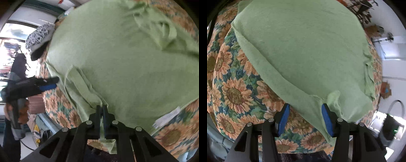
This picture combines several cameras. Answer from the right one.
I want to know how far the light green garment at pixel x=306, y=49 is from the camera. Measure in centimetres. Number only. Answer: 11.9
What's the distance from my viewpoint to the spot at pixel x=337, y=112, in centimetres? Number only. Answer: 11.6
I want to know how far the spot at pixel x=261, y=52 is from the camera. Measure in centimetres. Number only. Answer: 9.9
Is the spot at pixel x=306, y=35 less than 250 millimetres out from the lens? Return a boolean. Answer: true
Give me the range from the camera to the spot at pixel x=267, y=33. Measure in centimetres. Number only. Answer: 10.0
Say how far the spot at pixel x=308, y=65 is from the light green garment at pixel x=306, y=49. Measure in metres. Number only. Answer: 0.028
